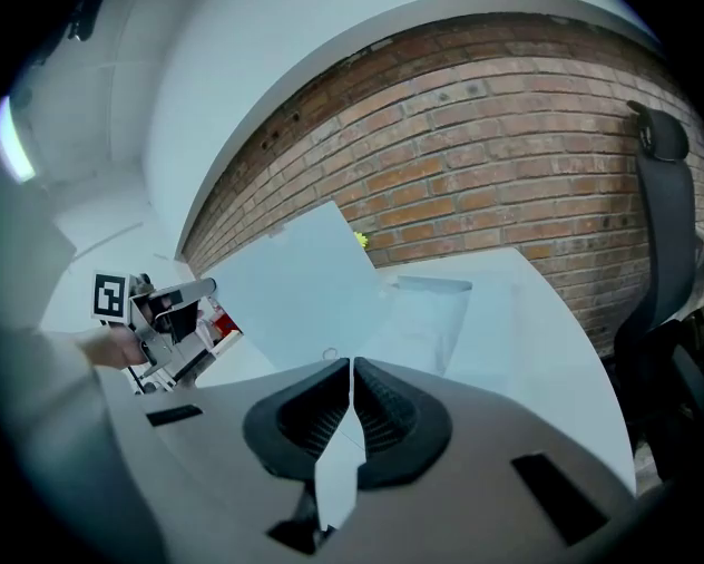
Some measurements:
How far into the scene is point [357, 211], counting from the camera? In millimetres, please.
From the lens, point [357, 211] is about 531 mm away.

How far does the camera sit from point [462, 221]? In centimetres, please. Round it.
The camera is separated from point [462, 221] by 41 cm.

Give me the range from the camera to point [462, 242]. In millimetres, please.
Point [462, 242] lies at roughly 437 mm from the camera.

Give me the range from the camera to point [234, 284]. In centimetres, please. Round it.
The z-distance from the camera to point [234, 284] is 25 cm.

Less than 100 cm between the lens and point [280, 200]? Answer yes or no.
yes

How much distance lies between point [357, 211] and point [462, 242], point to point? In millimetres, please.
The actual distance between point [357, 211] and point [462, 242] is close to 346 mm.

